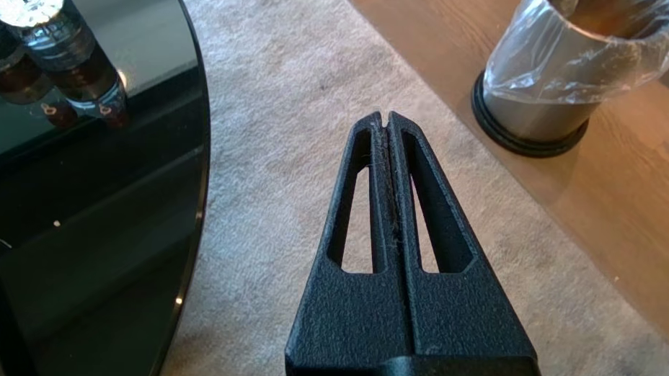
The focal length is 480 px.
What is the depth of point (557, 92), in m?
0.673
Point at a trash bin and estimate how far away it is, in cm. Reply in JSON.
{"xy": [574, 42], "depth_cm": 63.6}
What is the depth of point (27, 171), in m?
0.357
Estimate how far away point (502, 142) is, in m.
0.885
